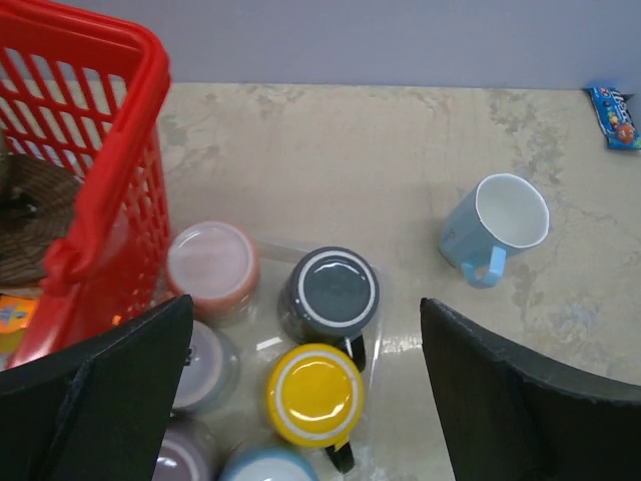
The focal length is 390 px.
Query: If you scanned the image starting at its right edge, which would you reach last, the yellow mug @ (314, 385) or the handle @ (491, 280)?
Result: the yellow mug
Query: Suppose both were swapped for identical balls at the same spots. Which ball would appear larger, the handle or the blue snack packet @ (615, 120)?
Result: the handle
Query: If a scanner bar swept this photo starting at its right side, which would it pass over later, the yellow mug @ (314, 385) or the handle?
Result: the yellow mug
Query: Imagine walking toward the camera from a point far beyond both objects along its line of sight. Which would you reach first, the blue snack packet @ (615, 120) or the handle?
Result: the blue snack packet
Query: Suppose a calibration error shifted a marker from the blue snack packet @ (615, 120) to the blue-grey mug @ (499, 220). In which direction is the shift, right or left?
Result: left
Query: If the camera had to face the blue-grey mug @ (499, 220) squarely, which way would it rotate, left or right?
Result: right
